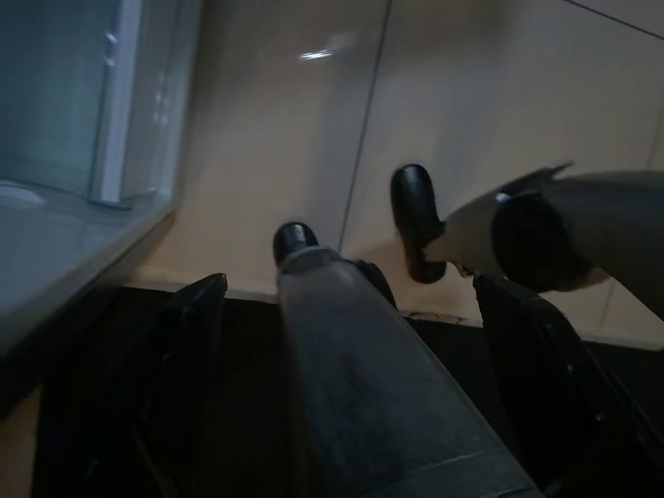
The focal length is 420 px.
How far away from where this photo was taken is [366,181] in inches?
25.83

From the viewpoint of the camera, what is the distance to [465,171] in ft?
2.234

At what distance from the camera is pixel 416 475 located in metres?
0.107

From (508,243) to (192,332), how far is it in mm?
308

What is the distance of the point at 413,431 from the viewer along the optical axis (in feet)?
0.400

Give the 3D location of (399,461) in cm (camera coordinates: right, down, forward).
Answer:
(1.8, 5.8, 11.2)

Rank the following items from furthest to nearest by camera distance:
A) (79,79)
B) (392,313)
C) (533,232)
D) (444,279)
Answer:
(444,279) > (79,79) > (533,232) > (392,313)

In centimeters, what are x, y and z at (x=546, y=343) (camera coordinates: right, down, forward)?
(4.1, 1.8, 7.9)

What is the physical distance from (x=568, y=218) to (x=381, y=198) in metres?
0.397

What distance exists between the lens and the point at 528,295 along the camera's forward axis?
0.305 feet

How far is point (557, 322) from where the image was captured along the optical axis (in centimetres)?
8.3

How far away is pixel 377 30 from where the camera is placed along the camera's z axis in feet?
2.020

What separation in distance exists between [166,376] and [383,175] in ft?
2.017

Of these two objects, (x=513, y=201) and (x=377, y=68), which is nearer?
(x=513, y=201)

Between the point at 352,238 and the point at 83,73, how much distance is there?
413mm

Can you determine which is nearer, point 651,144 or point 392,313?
point 392,313

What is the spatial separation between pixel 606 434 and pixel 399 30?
0.666 meters

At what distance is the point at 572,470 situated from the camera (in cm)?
7.0

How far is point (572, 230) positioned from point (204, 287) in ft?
0.868

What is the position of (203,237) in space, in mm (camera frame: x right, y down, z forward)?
(-192, -19, 619)

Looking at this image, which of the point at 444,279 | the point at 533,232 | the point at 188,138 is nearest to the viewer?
the point at 533,232

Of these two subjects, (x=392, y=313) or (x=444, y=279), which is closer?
(x=392, y=313)

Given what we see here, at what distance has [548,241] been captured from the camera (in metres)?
0.306
